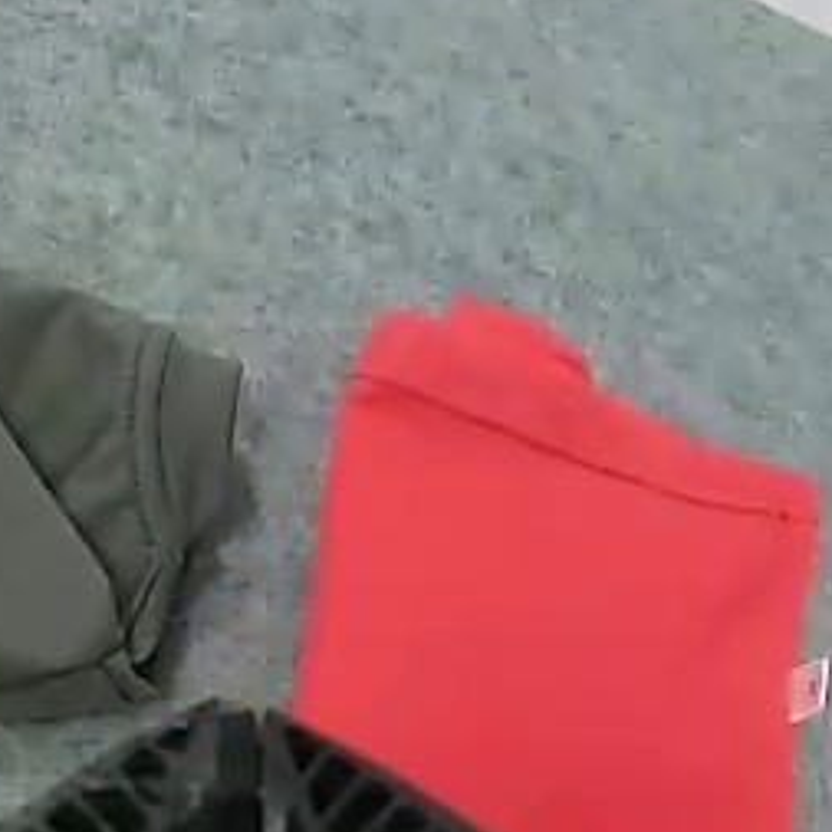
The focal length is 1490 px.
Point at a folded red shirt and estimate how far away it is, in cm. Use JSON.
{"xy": [550, 626], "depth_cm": 40.4}
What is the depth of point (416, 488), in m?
0.41
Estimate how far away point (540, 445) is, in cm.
42.7
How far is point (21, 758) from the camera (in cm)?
34.5
